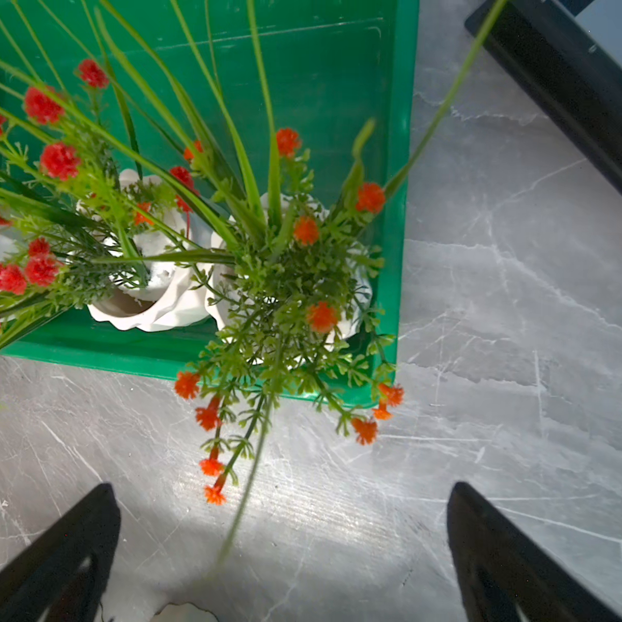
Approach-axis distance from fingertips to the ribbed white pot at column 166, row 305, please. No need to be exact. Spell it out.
one hundred eight millimetres

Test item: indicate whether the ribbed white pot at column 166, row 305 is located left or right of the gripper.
left

